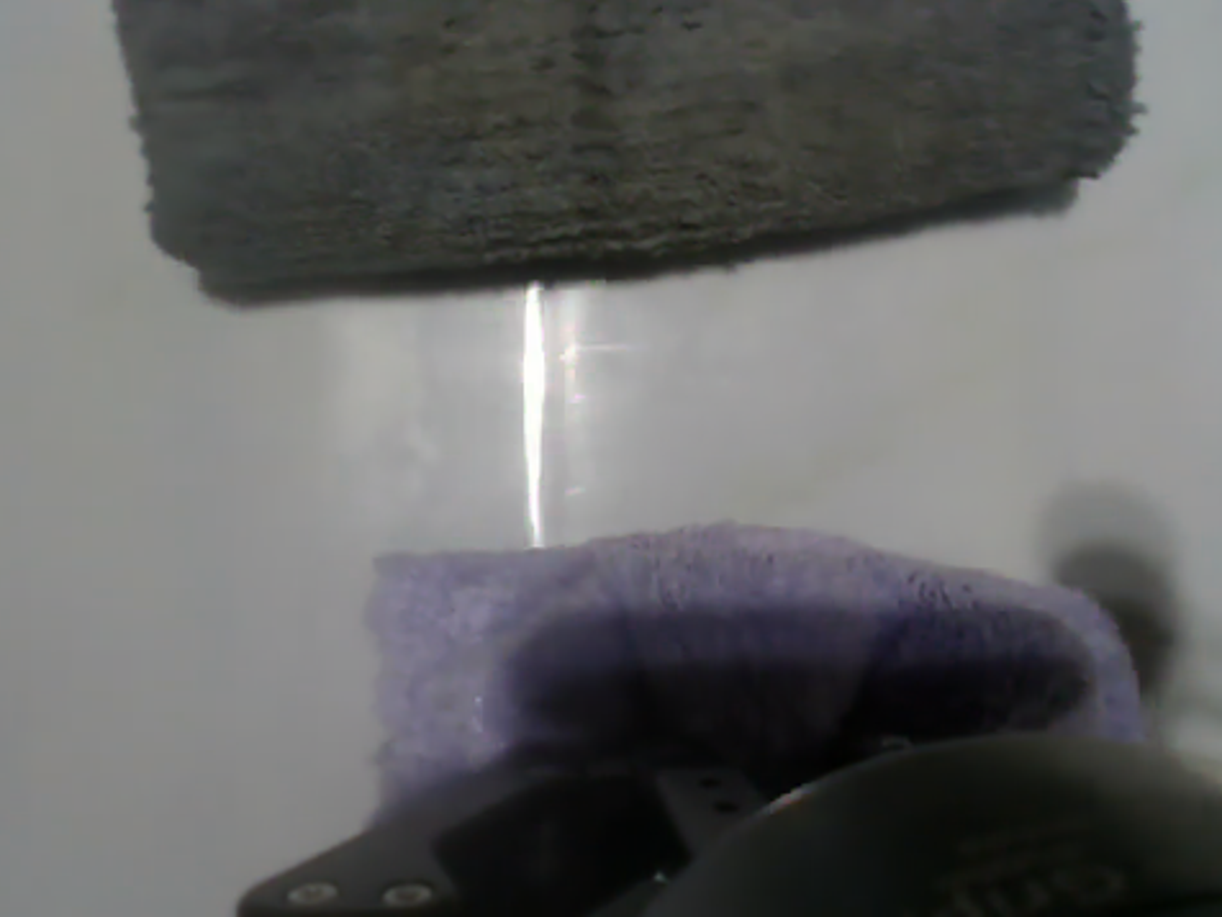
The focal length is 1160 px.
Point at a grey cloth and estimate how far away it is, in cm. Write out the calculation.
Position in the image: (396, 132)
Edge pixels: (145, 142), (1123, 142)
Size in the image = 1123 − 145 = 978 px
True size ≈ 18.6 cm
Depth = focal length × true size / size in the image = 1160 × 18.6 / 978 = 22.1 cm
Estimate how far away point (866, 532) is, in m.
0.25
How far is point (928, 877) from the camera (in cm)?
8.0
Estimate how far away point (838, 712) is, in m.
0.16
